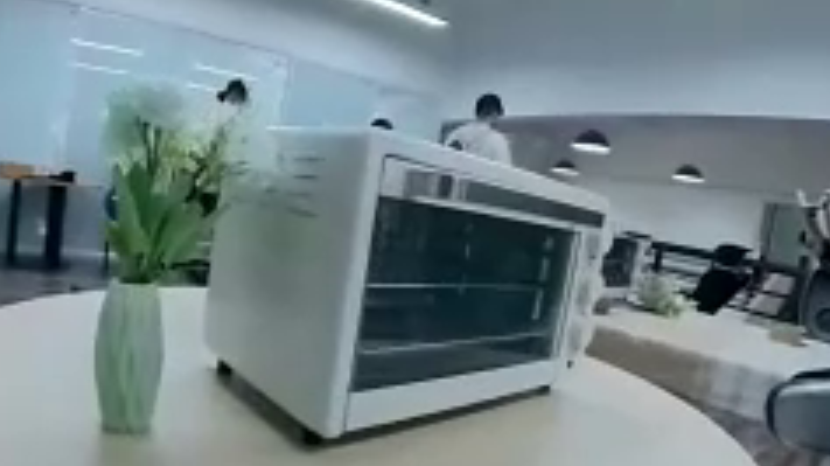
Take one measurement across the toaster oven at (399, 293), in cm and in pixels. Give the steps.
Physical span ≈ 26.2 cm
Edge pixels: (370, 432), (431, 144)
Apparent span = √((431 − 370)² + (432 − 144)²) = 294 px
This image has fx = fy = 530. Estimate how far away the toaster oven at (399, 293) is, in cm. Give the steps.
Depth = focal length × physical span ÷ apparent span = 530 × 26.2 ÷ 294 = 47.2 cm
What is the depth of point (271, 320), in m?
0.48
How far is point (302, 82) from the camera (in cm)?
551.2
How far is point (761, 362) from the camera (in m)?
1.14
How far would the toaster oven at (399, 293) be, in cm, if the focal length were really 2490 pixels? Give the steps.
Depth = focal length × physical span ÷ apparent span = 2490 × 26.2 ÷ 294 = 221.9 cm
